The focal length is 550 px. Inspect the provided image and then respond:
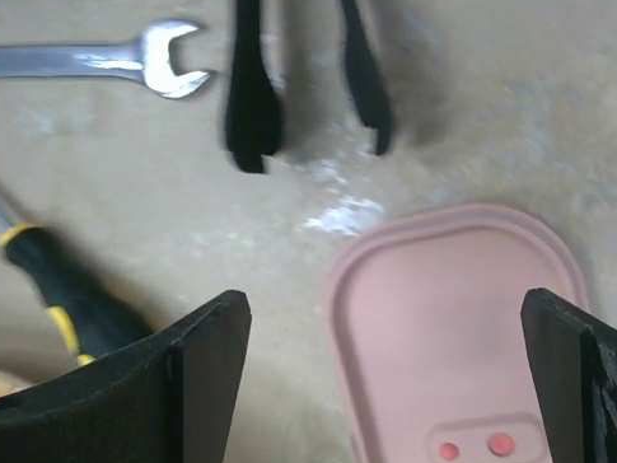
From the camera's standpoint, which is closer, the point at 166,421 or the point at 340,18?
the point at 166,421

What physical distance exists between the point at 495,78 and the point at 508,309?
0.285ft

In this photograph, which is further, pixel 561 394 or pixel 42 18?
pixel 42 18

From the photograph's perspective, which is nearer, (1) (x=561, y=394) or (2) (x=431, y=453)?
(1) (x=561, y=394)

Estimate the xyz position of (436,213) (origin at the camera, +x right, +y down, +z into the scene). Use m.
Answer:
(0.049, -0.007, 0.207)

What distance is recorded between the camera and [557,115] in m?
0.191

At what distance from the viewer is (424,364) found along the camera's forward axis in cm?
21.4

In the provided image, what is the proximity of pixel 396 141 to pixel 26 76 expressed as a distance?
7.00 inches

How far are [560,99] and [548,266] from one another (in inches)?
2.42

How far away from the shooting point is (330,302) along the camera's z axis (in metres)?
0.219

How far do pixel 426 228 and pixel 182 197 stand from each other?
110 mm

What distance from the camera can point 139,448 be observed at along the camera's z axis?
3.50 inches

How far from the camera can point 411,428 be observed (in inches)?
8.60

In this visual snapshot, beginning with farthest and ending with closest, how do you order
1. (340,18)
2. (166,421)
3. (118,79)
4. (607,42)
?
1. (118,79)
2. (340,18)
3. (607,42)
4. (166,421)

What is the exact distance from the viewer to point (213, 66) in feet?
0.782

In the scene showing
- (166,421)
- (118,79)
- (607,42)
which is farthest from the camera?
(118,79)

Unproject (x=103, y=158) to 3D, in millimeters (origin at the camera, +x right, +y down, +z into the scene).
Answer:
(-91, -33, 264)

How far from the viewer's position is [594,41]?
0.601ft

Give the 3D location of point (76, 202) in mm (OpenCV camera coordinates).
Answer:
(-105, -13, 273)

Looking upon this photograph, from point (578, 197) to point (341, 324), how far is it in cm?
10.3

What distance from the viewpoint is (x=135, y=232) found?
10.37 inches

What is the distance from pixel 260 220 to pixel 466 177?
0.291 ft

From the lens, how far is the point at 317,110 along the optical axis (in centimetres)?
22.5
